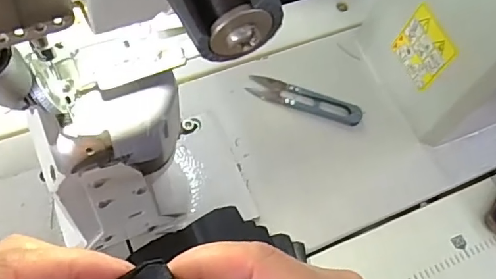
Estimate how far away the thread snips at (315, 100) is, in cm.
43.9
